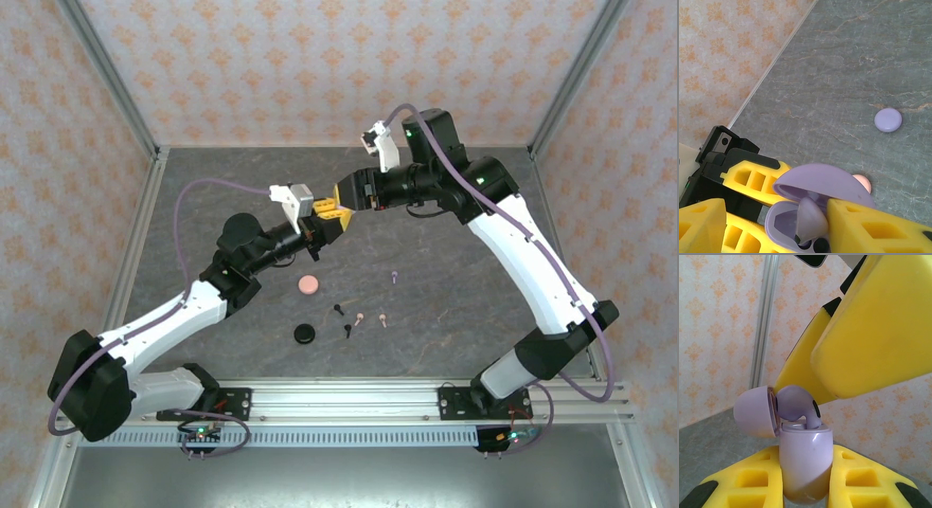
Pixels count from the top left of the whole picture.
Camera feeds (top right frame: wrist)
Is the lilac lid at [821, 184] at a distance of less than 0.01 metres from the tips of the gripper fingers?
no
